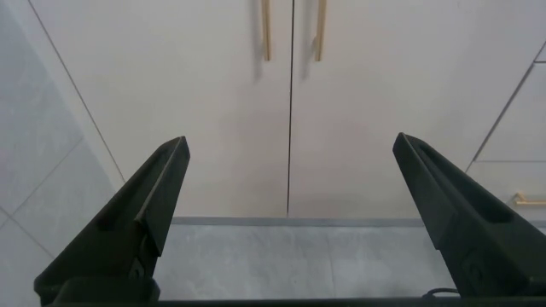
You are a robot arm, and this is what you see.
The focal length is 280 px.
**Is the surface at (40, 107) more remote from the camera than the surface at (450, 202)?**
yes

**depth from camera for the surface at (123, 155)
Answer in cm. A rough figure will do.**
~62 centimetres

**Which is closer: the surface at (211, 136), the surface at (211, 65)?**
the surface at (211, 65)

**Need depth of the surface at (455, 105) from the camera. Answer in cm. A rough figure will do.**
~52 centimetres

**In the actual world, the surface at (123, 155) is how far from the surface at (455, 105)? Answer in cm. A rough figure will do.**
~70 centimetres

**Not the pixel distance, the real one: how far is the surface at (211, 65) from the surface at (258, 241)? Answer in cm. A rough figure will do.**
~57 centimetres

**Any idea how far the surface at (211, 136) is from the surface at (450, 202)? Answer in cm. A rough figure will do.**
~53 centimetres

